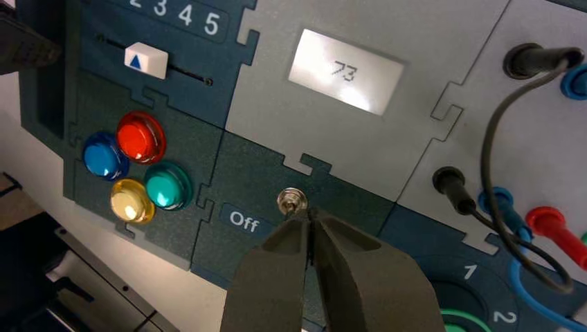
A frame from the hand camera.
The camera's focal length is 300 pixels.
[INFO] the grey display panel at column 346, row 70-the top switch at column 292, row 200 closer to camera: The grey display panel.
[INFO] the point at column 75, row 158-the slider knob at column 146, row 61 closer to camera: The slider knob at column 146, row 61.
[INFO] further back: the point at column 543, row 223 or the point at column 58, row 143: The point at column 58, row 143.
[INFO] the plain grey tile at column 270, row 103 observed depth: 15 centimeters.
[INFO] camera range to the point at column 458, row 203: 11 centimeters.
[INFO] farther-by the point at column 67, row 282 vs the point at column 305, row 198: 26 centimeters.
